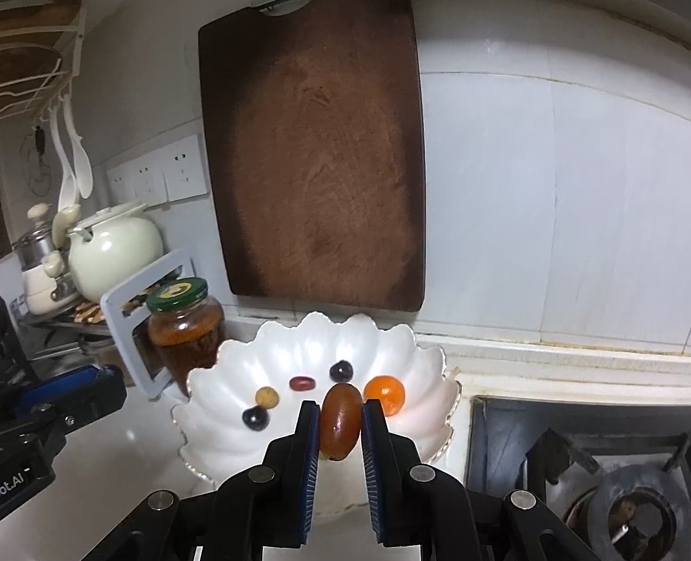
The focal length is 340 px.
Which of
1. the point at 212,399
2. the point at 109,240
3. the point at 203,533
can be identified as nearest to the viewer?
the point at 203,533

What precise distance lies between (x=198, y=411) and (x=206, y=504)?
0.935ft

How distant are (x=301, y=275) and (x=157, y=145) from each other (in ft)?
1.05

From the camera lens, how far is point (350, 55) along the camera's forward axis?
0.953 feet

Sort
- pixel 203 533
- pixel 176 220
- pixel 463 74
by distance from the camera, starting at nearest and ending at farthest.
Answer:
pixel 203 533
pixel 463 74
pixel 176 220

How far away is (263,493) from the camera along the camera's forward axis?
0.07 metres

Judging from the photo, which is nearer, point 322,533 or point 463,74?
point 322,533

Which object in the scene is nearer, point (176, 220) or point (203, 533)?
point (203, 533)

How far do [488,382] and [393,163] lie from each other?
0.934 feet

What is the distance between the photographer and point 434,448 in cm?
24.4

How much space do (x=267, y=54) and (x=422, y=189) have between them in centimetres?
23.7

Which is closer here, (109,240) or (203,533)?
(203,533)

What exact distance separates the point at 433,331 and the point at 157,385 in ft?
1.26

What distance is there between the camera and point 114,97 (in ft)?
1.40

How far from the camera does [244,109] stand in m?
0.35

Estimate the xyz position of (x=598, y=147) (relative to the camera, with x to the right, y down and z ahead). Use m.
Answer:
(0.269, -0.152, 0.262)

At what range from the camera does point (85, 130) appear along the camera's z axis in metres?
0.48

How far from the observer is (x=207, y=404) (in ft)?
1.08

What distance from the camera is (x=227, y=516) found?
57mm

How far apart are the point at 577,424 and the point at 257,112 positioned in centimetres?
50.9

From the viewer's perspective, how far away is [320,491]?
259mm

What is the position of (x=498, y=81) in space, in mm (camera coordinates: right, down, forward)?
(157, -210, 276)

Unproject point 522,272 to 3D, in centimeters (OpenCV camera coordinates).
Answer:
(20.4, -1.4, 35.0)
